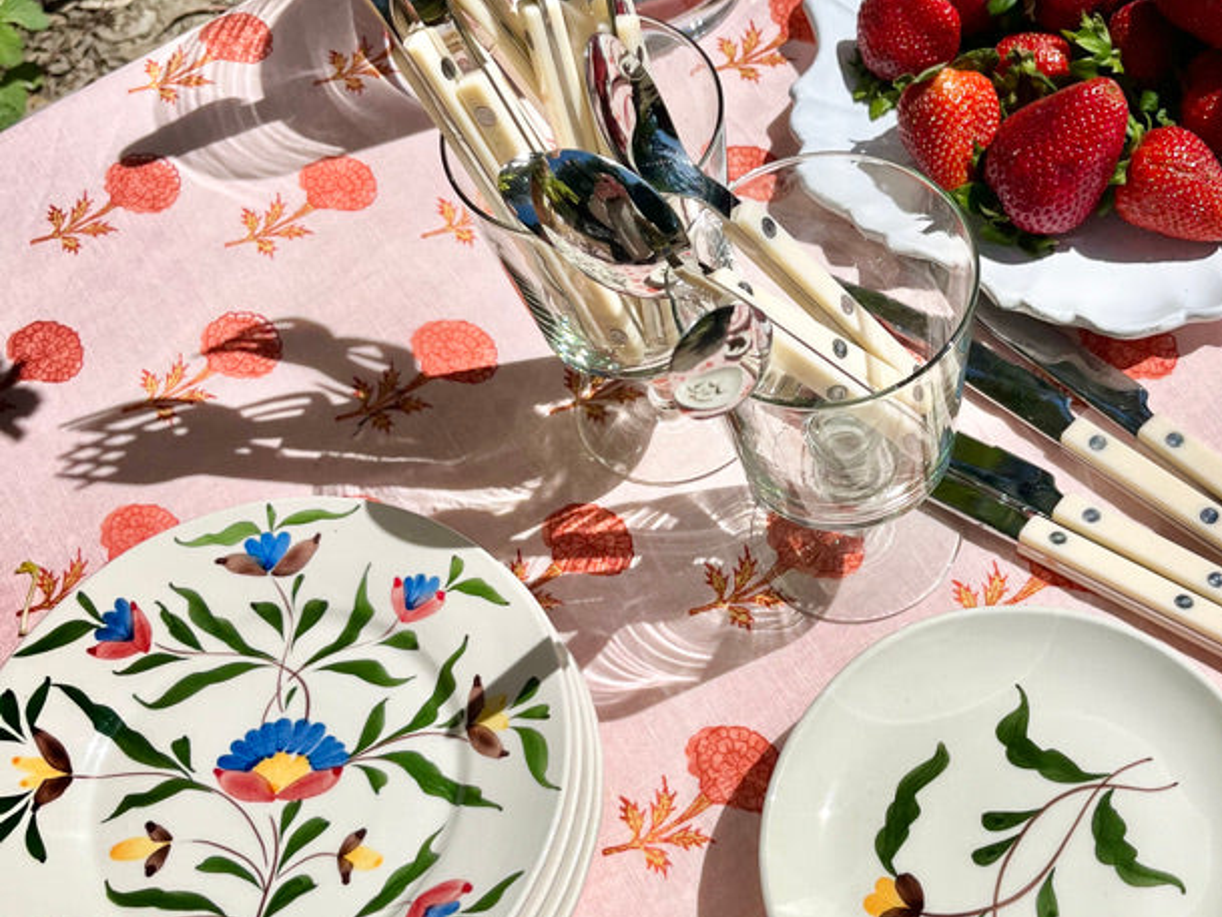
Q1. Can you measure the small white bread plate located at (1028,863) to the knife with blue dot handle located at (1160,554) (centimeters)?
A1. 11.1 cm

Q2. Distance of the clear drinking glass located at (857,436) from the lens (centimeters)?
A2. 68.6 cm

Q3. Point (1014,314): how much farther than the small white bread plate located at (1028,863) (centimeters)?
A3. 10.2 cm

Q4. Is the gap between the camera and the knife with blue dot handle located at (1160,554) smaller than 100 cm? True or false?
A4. true

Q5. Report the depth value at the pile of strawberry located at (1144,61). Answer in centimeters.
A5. 76.8 cm

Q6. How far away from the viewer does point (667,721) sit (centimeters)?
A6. 71.3 cm

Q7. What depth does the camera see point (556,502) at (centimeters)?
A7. 75.8 cm

